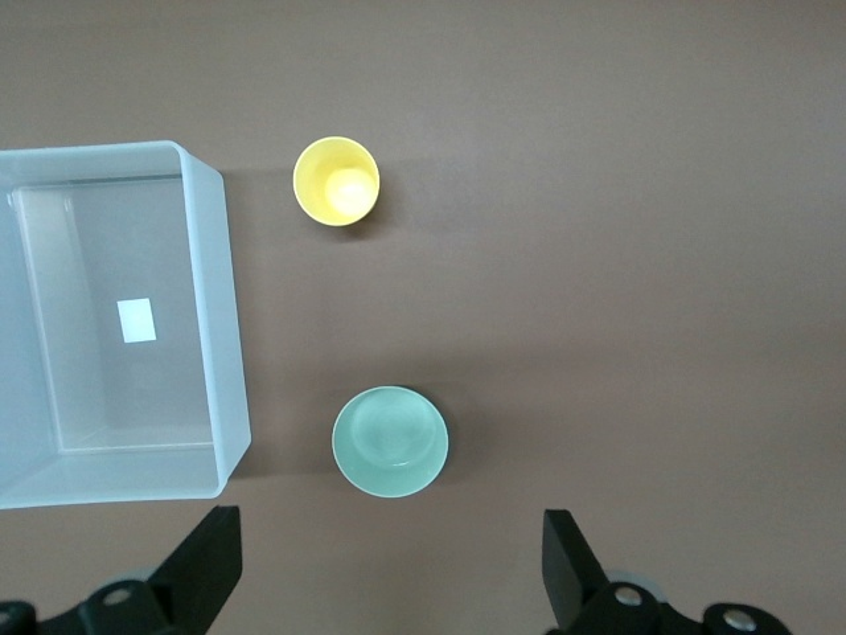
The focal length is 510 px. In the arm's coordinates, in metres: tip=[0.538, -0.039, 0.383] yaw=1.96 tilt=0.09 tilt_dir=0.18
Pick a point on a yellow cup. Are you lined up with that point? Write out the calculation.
Yellow cup: at (336, 172)
Spot straight below the gripper: (424, 316)
Error right in the picture ~ -0.087 m
Error up in the picture ~ 0.151 m
Picture right, in the arm's axes = (cos(yaw), sin(yaw)) = (cos(1.96), sin(1.96)) = (-0.379, 0.925)
Picture up, in the arm's axes = (-sin(yaw), cos(yaw)) = (-0.925, -0.379)
Move = error right * picture right + error up * picture up = -0.087 * (-0.379, 0.925) + 0.151 * (-0.925, -0.379) = (-0.107, -0.138) m
Goal = tip + move = (0.538, -0.039) + (-0.107, -0.138) = (0.431, -0.177) m
Distance to move = sqrt((-0.107)**2 + (-0.138)**2) = 0.175 m
Lined up (within 0.02 m)? 0.175 >= 0.02, so no
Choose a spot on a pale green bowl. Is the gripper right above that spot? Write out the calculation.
Pale green bowl: at (389, 435)
Spot straight below the gripper: (424, 316)
Error right in the picture ~ -0.041 m
Error up in the picture ~ -0.135 m
Picture right, in the arm's axes = (cos(yaw), sin(yaw)) = (cos(1.96), sin(1.96)) = (-0.379, 0.925)
Picture up, in the arm's axes = (-sin(yaw), cos(yaw)) = (-0.925, -0.379)
Move = error right * picture right + error up * picture up = -0.041 * (-0.379, 0.925) + (-0.135) * (-0.925, -0.379) = (0.140, 0.013) m
Goal = tip + move = (0.538, -0.039) + (0.140, 0.013) = (0.678, -0.026) m
Distance to move = sqrt(0.140**2 + 0.013**2) = 0.141 m
Lined up (within 0.02 m)? 0.141 >= 0.02, so no
